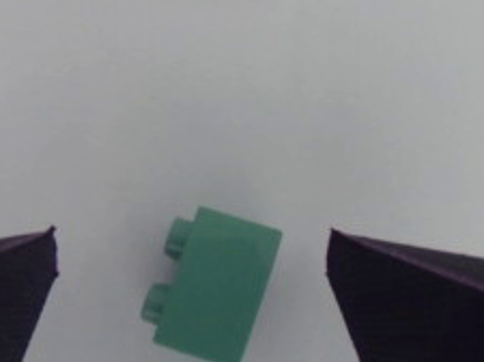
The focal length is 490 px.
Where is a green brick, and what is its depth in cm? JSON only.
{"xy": [214, 285], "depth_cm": 9.9}
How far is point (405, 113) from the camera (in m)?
0.14
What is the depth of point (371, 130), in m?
0.14
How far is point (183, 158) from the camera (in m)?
0.14
